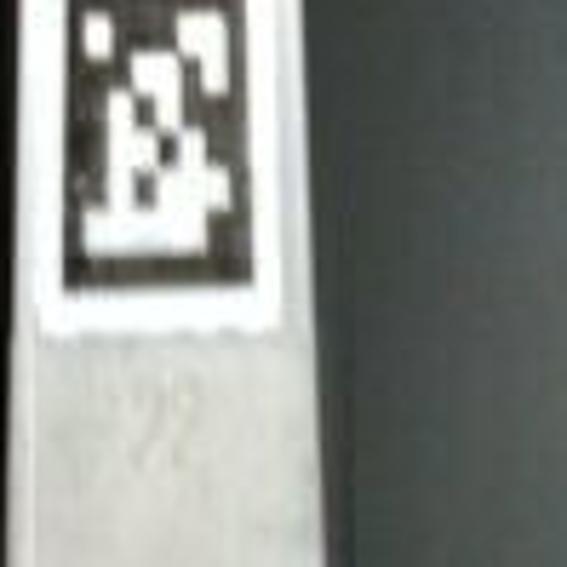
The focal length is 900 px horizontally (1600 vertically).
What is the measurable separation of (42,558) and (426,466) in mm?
58

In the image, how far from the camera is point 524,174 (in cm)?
13.1

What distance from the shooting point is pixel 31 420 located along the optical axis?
8.6cm

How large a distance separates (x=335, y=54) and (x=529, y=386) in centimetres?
3.7

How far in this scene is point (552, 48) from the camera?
0.442ft

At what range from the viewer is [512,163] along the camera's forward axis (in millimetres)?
131

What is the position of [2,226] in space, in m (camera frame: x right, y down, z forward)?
(-0.038, -0.004, 0.118)

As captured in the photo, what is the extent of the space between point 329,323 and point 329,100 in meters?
0.018

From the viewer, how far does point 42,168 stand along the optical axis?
90 mm

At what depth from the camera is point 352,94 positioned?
12.9 cm

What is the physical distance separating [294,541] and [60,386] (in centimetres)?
2.4

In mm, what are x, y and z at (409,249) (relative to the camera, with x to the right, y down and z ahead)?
(17, -3, 127)

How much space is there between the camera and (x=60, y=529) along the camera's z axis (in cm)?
8.5

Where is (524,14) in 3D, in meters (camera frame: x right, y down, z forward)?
(0.034, -0.022, 0.135)

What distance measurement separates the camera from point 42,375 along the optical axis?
87 mm

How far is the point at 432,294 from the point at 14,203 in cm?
5.7

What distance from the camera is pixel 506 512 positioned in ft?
0.412

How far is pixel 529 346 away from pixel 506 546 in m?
0.016
